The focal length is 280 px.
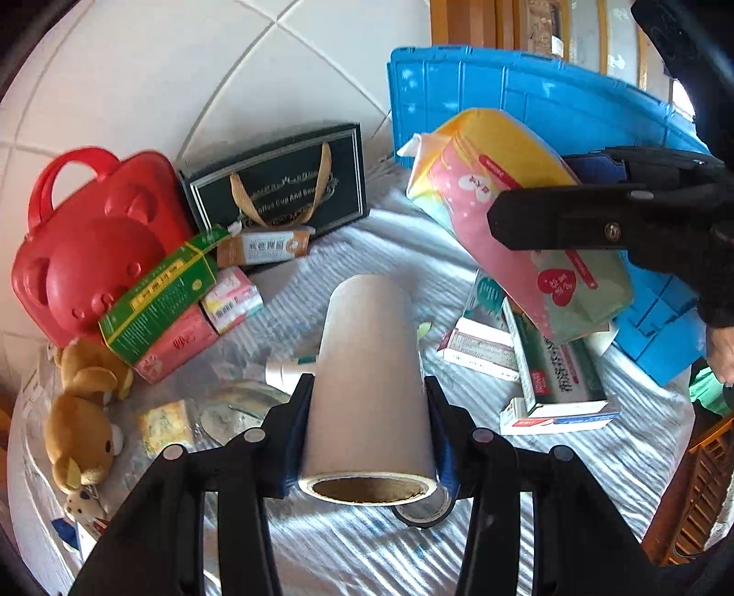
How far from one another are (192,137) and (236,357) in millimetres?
448

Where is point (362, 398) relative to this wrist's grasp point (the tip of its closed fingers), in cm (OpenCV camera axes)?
(-0.1, -0.7, -4.3)

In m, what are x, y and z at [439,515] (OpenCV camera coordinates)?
(0.061, 0.168, 0.180)

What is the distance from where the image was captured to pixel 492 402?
253 millimetres

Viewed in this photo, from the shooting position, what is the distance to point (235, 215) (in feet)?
1.107

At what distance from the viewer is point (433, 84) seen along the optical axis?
10.38 inches

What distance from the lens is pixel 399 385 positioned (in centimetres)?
9.3

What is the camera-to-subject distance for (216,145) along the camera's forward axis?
44.6 centimetres

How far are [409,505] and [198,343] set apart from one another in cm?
29.6

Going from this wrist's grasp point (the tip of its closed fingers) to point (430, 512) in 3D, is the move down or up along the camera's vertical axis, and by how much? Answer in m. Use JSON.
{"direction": "down", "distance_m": 0.132}

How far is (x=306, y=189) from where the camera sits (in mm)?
389

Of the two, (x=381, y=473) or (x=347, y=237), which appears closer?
(x=381, y=473)

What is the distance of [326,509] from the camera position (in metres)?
0.195

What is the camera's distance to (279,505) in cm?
19.6

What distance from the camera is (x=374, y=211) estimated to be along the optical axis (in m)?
0.502

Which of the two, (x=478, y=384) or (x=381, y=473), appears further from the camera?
(x=478, y=384)

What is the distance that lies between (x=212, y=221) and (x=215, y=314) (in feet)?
0.416

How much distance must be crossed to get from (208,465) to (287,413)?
0.107 feet

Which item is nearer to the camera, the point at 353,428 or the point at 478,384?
the point at 353,428

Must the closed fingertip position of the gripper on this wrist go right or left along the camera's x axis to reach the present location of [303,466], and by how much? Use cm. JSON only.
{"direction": "left", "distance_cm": 1.9}

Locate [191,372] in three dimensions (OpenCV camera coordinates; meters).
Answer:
(-0.216, 0.078, 0.296)

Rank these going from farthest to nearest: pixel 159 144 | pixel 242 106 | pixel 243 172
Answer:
pixel 242 106 > pixel 159 144 > pixel 243 172

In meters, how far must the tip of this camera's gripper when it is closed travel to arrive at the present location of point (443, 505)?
0.153

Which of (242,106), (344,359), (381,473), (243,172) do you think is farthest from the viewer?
(242,106)

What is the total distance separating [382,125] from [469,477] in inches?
32.33

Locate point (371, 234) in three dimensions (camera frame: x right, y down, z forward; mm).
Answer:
(11, -124, 451)

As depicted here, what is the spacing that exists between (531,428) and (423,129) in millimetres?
387
